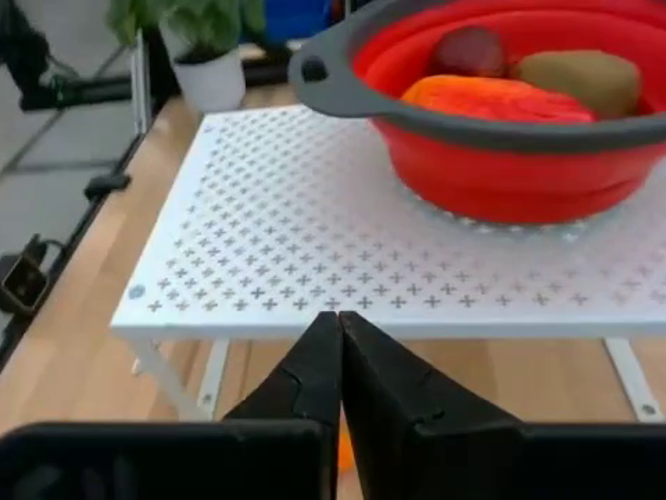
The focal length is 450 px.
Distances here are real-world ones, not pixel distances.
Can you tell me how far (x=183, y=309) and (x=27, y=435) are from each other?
8.21 inches

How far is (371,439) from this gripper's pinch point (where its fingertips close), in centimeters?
3.6

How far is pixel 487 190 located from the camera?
220mm

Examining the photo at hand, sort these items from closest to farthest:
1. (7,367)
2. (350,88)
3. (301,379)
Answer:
(301,379) < (350,88) < (7,367)

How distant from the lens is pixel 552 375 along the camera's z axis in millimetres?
332

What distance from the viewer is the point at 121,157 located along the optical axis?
60.3 centimetres

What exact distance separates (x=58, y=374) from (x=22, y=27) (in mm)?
607

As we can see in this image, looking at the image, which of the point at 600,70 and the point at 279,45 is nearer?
the point at 600,70

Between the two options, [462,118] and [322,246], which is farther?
[322,246]

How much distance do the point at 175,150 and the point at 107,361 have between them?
327 millimetres

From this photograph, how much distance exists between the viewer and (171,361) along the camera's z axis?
366mm

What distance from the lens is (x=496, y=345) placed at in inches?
13.93

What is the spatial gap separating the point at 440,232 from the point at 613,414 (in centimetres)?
18.2

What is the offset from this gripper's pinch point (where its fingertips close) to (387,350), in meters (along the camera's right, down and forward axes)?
(0.009, -0.001, -0.028)

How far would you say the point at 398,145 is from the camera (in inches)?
8.80

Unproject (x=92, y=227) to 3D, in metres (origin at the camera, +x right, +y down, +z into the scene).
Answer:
(-0.285, -0.027, 0.505)

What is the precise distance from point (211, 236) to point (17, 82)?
0.694 m

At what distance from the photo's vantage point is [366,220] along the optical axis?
0.866ft

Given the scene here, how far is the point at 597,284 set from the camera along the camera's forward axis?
8.62 inches

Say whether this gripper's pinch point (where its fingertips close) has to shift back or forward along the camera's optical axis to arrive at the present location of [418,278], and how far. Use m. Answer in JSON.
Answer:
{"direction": "forward", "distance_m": 0.122}

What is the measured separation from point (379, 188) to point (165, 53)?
52.4 centimetres

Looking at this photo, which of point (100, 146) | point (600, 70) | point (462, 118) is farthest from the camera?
point (100, 146)

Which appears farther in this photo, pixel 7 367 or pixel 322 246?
pixel 7 367

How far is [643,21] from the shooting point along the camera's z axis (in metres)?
0.272

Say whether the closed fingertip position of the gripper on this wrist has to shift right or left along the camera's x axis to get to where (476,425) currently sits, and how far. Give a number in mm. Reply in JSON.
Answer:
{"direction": "right", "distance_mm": 17}

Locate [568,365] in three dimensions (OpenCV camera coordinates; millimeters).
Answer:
(168, 83, 336)

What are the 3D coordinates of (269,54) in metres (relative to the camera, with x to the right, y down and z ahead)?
(-0.098, -0.298, 0.677)
